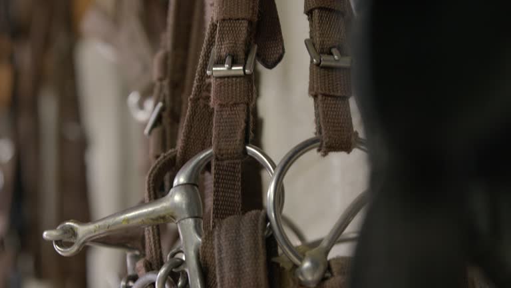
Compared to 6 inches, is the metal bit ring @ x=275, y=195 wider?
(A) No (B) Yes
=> (A)
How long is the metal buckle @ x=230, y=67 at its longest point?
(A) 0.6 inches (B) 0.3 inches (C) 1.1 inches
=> (C)
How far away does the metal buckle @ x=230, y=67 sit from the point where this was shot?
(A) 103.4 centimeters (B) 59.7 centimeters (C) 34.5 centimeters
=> (B)
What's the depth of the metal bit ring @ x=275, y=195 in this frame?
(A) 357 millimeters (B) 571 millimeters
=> (B)
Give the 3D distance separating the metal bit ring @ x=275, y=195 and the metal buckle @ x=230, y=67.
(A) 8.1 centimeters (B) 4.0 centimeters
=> (A)
